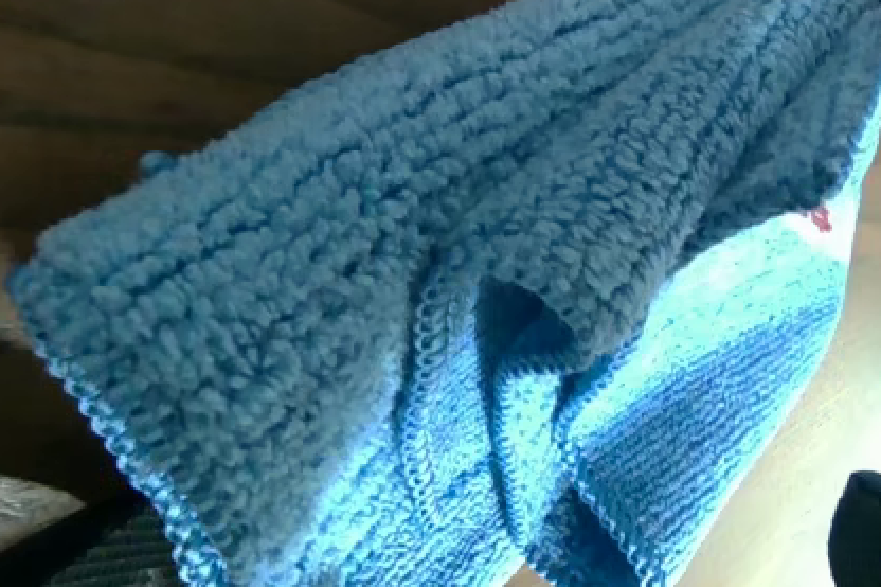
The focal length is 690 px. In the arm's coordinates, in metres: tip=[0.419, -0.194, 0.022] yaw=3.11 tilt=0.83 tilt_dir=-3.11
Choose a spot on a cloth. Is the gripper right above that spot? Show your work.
Cloth: pixel (433, 327)
Where the gripper would land: (504, 505)
Offset right in the picture ≈ -0.012 m
Offset up in the picture ≈ 0.034 m
Picture right, in the arm's axes = (cos(yaw), sin(yaw)) = (cos(3.11), sin(3.11)) = (-1.000, 0.032)
Picture up, in the arm's axes = (-sin(yaw), cos(yaw)) = (-0.032, -1.000)
Move = offset right × picture right + offset up × picture up = -0.012 × (-1.000, 0.032) + 0.034 × (-0.032, -1.000) = (0.011, -0.034) m
Goal = tip + move = (0.419, -0.194) + (0.011, -0.034) = (0.430, -0.228) m
Distance to move = √(0.011² + (-0.034)²) = 0.036 m
Lined up (within 0.02 m)? 0.036 ≥ 0.02, so no
